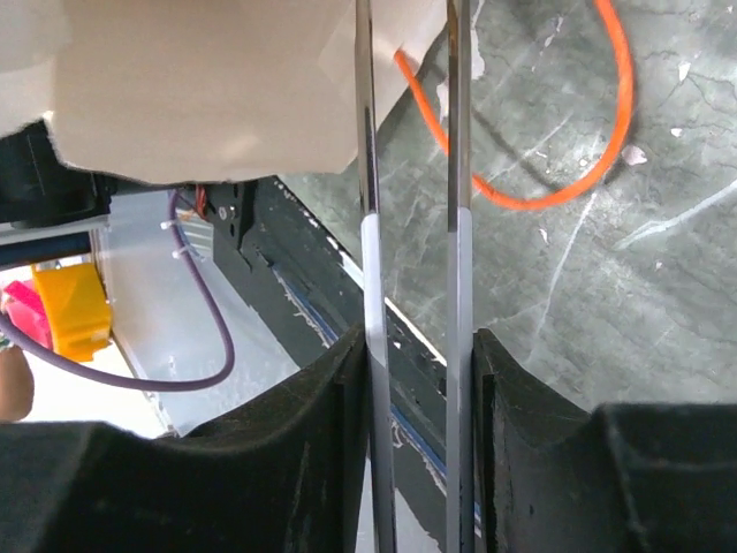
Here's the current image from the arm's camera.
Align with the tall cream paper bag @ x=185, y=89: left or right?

left

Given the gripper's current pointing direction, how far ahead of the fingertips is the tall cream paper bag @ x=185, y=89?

3.5 inches

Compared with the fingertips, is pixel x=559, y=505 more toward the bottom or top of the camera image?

bottom

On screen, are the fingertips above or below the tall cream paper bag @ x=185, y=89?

below

